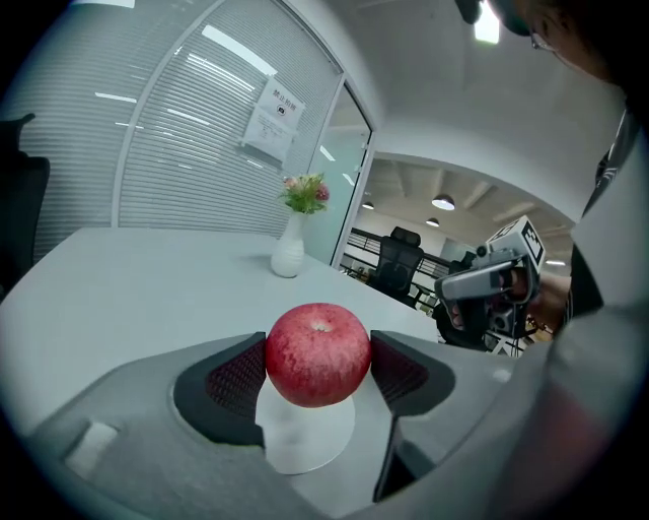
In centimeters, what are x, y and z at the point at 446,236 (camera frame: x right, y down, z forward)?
(360.8, -66.3, 376.6)

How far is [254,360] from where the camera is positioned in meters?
0.07

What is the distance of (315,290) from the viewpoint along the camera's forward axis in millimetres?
446

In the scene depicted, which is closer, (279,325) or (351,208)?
(279,325)

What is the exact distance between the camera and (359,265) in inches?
97.50

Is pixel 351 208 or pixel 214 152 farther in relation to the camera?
pixel 351 208

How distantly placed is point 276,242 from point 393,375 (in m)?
0.89

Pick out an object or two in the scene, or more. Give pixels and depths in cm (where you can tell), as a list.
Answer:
- small white plate (305, 440)
- red apple (316, 354): 6.7 cm

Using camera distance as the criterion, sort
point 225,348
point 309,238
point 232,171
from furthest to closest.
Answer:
point 309,238 > point 232,171 > point 225,348

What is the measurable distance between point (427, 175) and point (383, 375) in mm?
4554

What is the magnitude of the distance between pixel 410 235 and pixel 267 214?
5.099 ft

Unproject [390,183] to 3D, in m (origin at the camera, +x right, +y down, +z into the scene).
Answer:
(1.900, -2.132, 3.872)

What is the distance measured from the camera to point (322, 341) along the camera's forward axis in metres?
0.07

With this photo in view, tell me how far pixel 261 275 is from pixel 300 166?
3.199ft

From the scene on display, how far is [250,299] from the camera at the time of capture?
314mm

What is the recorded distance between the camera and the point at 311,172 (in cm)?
115.7

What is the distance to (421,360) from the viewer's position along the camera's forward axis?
0.162ft

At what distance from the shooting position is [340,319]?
0.09 meters
